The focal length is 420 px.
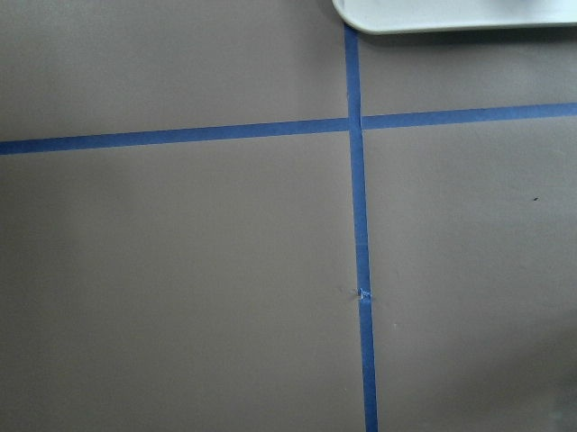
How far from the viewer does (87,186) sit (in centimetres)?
32.3

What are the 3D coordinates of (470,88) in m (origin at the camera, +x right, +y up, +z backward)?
(0.137, 0.098, -0.316)

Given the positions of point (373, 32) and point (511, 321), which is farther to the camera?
point (511, 321)

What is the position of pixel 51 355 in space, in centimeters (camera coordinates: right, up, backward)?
(-19.0, -11.0, -33.4)

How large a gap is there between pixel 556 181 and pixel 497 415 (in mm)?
193

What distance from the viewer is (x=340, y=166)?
1.053 ft

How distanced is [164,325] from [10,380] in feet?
0.441

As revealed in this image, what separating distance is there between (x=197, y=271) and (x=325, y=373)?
13.0cm

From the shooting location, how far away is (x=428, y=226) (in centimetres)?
32.5

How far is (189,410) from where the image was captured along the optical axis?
1.110 ft

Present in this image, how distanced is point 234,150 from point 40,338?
0.216 m

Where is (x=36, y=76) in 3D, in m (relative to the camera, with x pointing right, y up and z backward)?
(-0.191, 0.108, -0.316)

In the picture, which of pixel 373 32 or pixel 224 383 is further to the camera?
pixel 224 383

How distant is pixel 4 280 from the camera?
0.329 m

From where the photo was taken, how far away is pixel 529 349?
1.094 feet

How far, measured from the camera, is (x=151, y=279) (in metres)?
0.329

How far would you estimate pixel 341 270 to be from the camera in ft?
1.077

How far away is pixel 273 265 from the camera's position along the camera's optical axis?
1.076ft

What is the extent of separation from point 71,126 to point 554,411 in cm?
44.4

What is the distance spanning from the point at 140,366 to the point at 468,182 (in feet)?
0.971
